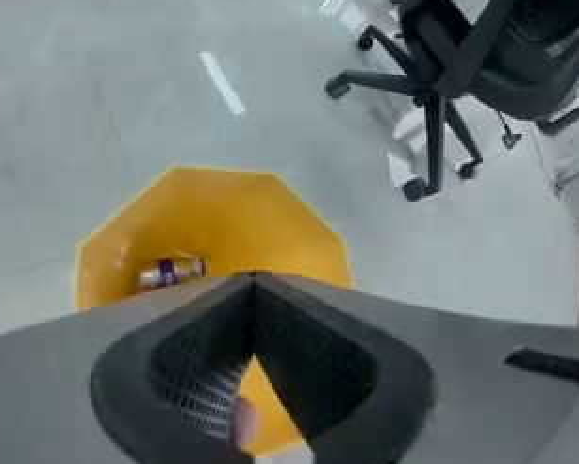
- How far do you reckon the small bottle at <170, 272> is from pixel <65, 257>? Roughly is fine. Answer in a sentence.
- The vector from the small bottle at <170, 272> to pixel <65, 257> has a length of 17 cm.
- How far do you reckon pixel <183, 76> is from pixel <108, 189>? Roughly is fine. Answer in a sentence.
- The vector from pixel <183, 76> to pixel <108, 189> has a length of 31 cm.
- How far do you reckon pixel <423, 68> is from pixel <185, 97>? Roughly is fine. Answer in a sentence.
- The vector from pixel <423, 68> to pixel <185, 97> has a length of 57 cm.
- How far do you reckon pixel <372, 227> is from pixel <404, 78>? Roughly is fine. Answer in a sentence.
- The vector from pixel <372, 227> to pixel <404, 78> has a length of 45 cm.
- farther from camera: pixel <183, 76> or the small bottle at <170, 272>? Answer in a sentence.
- Between pixel <183, 76> and the small bottle at <170, 272>, the one lying at greater depth is pixel <183, 76>.
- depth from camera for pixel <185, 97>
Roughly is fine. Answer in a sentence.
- Pixel <185, 97> sits 53 cm from the camera.
